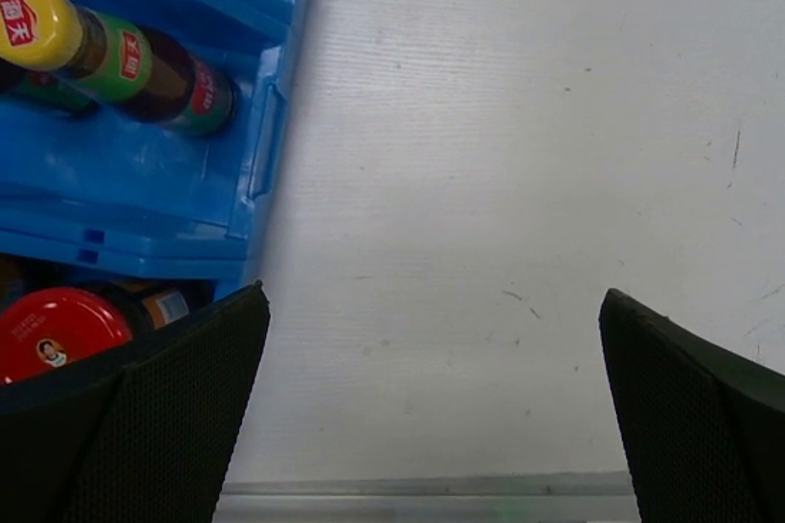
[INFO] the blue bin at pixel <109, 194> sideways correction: Left by 245 mm.
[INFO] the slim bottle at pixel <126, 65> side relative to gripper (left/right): Left.
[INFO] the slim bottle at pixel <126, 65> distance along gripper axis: 147 mm.
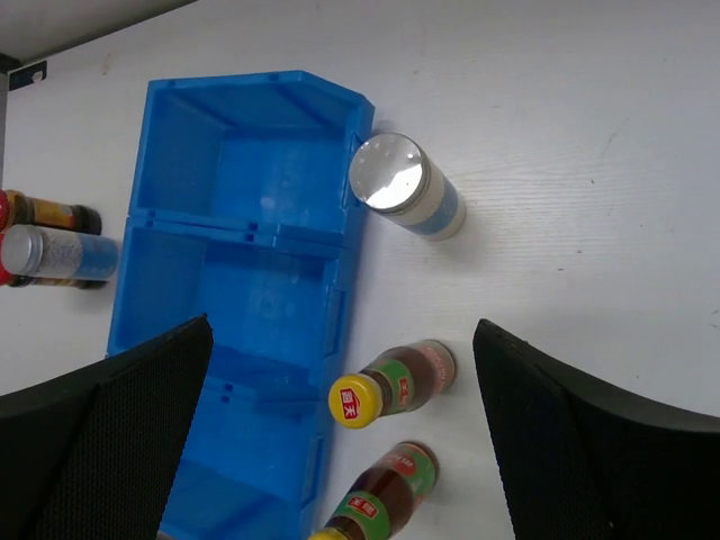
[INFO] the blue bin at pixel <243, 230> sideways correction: Left by 105 mm.
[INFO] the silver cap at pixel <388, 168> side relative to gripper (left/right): Right.
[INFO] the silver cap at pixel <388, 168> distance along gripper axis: 180 mm.
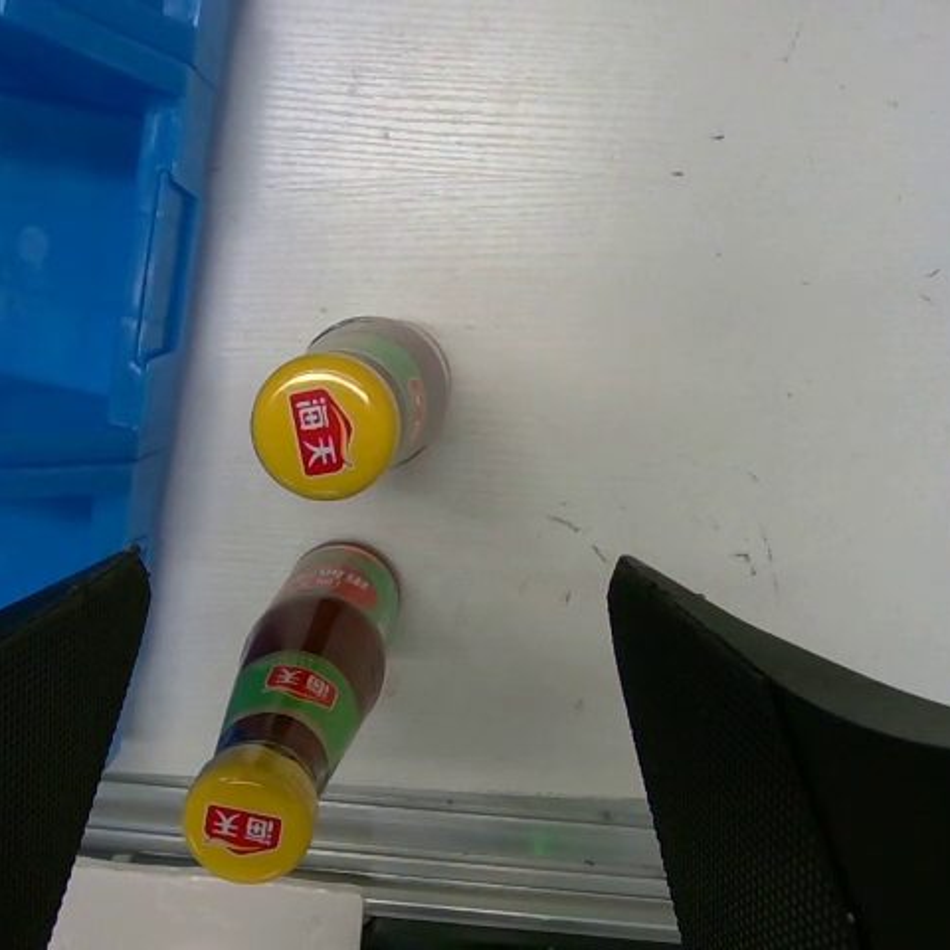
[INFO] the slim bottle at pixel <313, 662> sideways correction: Left by 24 mm.
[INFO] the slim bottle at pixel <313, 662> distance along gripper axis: 31 mm.
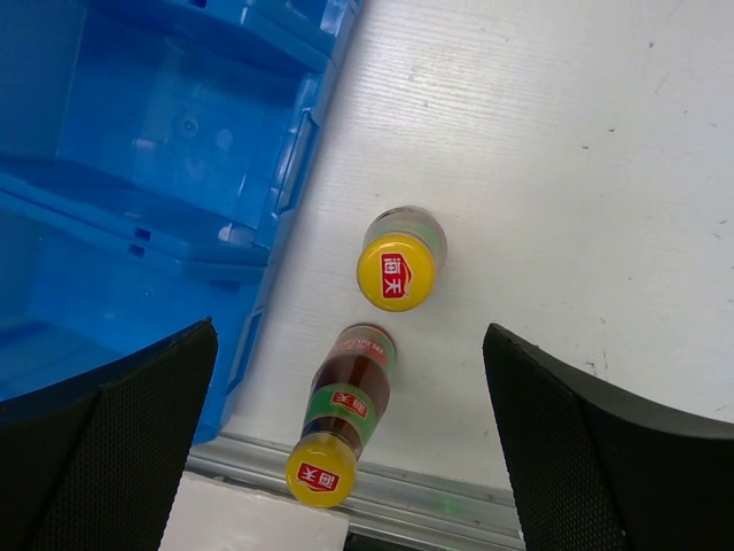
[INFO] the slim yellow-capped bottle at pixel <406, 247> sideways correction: Right by 22 mm.
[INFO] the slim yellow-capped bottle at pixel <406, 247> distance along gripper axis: 48 mm.
